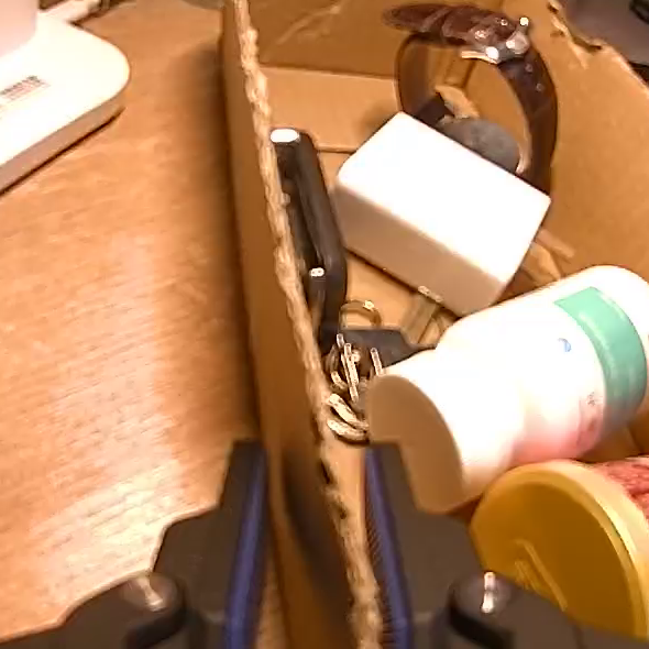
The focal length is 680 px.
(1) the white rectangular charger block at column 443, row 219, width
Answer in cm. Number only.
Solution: 6
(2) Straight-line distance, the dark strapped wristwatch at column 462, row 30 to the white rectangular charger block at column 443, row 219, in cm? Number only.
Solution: 6
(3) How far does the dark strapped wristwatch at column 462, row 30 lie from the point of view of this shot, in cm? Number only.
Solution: 19
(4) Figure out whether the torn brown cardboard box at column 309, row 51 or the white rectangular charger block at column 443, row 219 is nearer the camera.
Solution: white rectangular charger block
